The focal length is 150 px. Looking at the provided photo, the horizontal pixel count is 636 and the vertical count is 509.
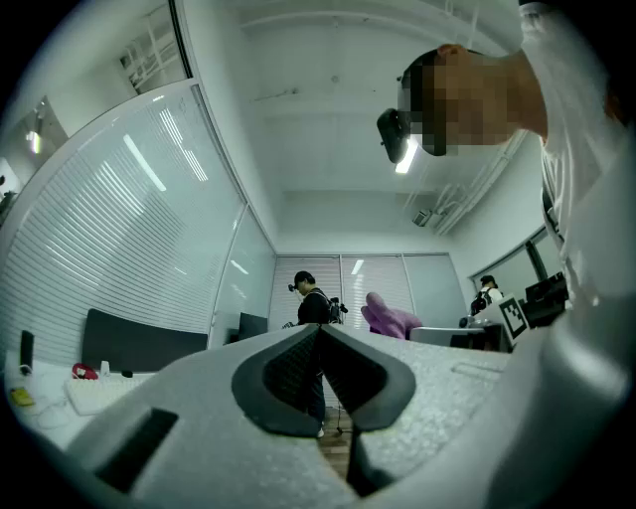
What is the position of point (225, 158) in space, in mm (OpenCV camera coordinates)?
(-856, -867, 1124)

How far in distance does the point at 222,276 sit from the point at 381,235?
2.907 meters

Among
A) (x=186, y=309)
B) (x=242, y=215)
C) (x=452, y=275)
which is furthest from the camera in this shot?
(x=452, y=275)

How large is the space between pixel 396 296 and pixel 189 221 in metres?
2.972

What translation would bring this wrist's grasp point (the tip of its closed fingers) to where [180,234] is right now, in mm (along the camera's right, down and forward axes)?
(-881, -168, 644)

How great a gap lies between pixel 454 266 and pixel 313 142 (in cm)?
395.5

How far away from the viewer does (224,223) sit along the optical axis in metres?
1.248

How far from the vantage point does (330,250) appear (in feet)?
9.341

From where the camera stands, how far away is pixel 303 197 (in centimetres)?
340.8

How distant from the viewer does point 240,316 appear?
1.202 metres

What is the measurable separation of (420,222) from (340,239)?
2058mm

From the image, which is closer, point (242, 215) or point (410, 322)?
point (410, 322)

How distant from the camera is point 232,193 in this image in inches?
53.45

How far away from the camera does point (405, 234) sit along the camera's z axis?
3064 millimetres

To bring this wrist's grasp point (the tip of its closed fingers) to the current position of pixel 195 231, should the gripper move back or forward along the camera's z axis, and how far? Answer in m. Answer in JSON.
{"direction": "forward", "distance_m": 0.780}

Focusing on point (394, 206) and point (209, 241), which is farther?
point (394, 206)

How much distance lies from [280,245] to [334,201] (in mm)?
1598

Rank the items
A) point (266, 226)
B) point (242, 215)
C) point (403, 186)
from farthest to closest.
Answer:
point (403, 186) → point (266, 226) → point (242, 215)

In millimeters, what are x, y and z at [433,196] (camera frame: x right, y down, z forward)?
(3127, -1508, 3315)

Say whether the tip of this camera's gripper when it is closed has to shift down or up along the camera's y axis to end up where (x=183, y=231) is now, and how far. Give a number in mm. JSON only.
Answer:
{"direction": "up", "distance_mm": 190}

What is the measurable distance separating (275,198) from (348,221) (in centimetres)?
156.2

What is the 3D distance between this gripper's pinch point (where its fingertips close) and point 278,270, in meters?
2.700

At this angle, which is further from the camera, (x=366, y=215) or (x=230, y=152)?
(x=366, y=215)

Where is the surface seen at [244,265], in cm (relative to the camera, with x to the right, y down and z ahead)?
(-84.6, 16.1, 163.9)

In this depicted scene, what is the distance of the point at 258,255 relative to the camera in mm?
2039

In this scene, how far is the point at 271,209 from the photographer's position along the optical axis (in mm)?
2536

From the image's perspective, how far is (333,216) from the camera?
3183 mm
